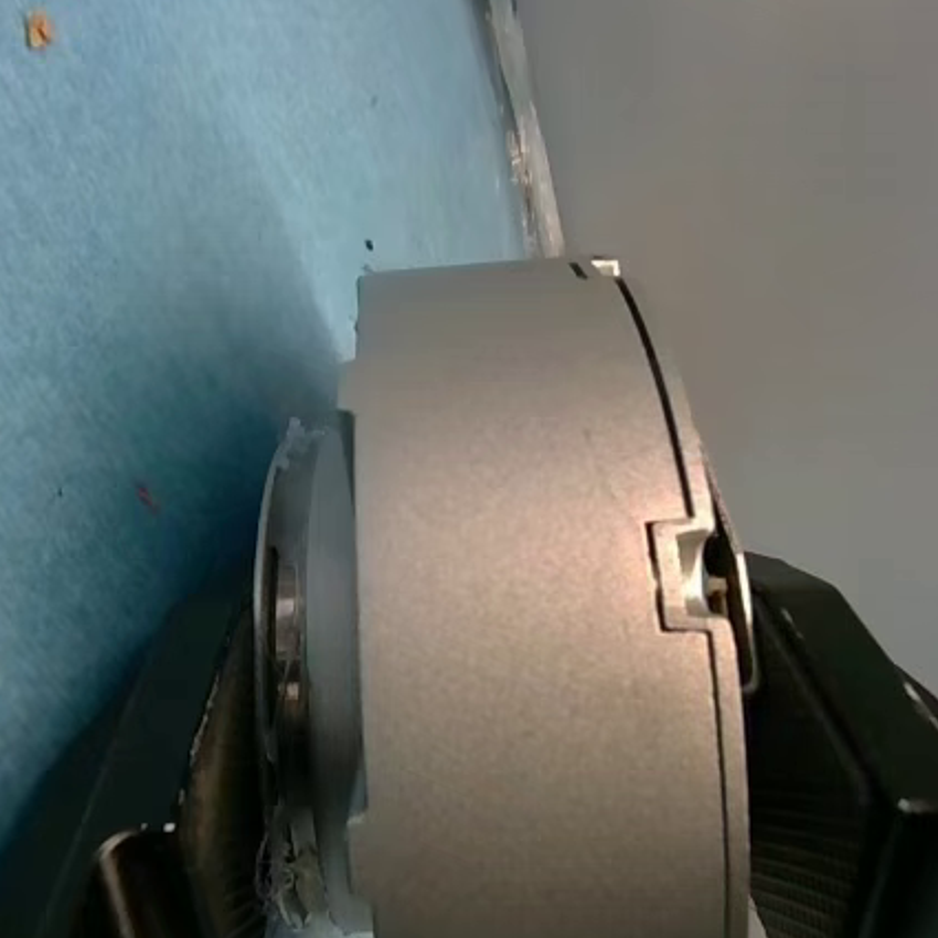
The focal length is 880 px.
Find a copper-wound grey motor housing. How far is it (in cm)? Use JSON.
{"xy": [499, 601], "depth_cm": 6.7}
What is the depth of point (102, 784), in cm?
6.5
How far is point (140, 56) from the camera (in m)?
0.118
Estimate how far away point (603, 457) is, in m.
0.073
